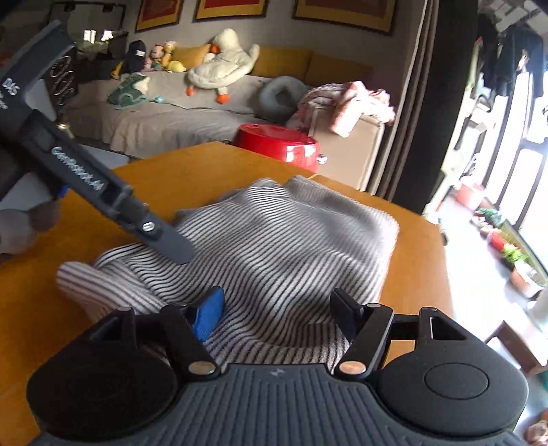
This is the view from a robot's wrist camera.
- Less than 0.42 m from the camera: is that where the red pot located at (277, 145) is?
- no
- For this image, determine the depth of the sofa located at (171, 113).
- 1.3 m
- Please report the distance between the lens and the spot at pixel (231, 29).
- 1.5 m
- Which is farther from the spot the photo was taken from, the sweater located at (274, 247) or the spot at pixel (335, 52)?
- the spot at pixel (335, 52)
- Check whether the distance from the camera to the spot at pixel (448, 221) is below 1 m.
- no
